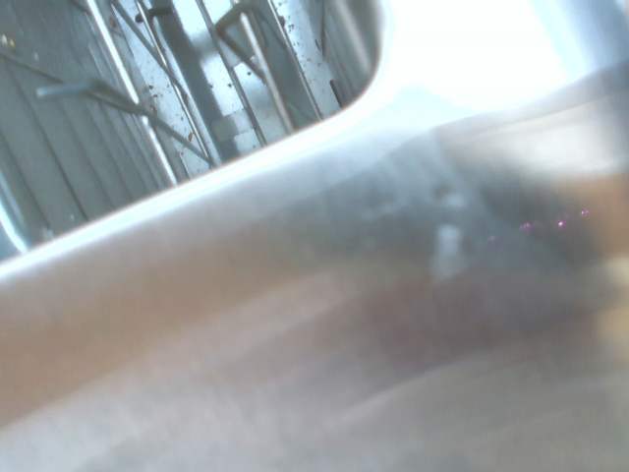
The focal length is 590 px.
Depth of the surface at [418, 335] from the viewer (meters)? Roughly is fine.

0.04 m.

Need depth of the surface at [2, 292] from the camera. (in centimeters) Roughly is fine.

4 cm.

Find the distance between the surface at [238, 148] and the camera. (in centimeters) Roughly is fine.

19 cm.

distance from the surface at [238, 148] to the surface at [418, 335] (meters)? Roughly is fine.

0.15 m.

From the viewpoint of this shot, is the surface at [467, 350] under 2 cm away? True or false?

False.

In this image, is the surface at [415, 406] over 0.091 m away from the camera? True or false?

False.

